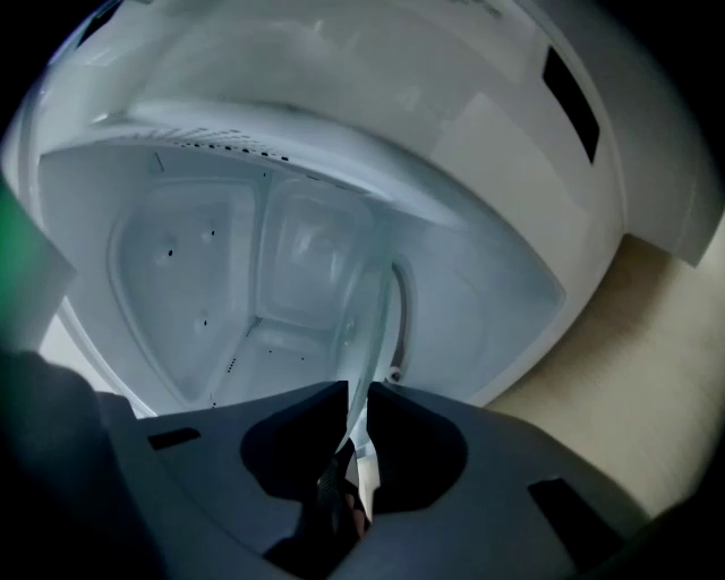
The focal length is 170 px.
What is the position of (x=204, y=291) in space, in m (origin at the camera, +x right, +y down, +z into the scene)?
(-0.197, -0.007, 0.175)

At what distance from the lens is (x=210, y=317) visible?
7.69 inches

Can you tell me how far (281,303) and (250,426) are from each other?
1.045 ft

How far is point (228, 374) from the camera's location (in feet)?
0.724

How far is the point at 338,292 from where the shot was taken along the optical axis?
32.1 cm

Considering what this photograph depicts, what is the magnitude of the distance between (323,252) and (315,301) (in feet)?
0.350

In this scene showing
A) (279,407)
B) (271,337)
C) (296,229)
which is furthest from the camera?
(271,337)

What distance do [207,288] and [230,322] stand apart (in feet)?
0.298

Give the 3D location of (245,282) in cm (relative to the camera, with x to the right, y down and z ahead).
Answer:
(-19.5, -2.5, 26.3)

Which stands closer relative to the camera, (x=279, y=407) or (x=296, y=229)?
(x=279, y=407)

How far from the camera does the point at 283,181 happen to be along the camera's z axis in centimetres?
21.0

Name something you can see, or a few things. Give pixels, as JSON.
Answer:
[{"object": "turntable plate", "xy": [375, 341]}]

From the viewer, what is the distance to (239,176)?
5.93 inches

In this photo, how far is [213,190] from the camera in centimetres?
13.4

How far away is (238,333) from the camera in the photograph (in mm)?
272

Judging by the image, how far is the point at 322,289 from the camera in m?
0.325

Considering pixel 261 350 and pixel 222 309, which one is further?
pixel 261 350

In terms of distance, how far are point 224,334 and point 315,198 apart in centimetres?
25.9
